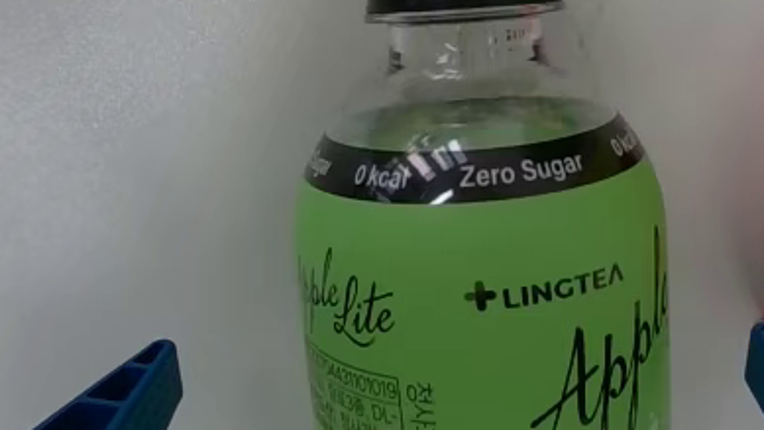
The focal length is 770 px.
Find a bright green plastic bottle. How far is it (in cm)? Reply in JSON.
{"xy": [488, 366], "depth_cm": 10.6}
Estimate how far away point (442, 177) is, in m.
0.11
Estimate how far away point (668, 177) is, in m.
0.18
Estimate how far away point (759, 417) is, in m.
0.20
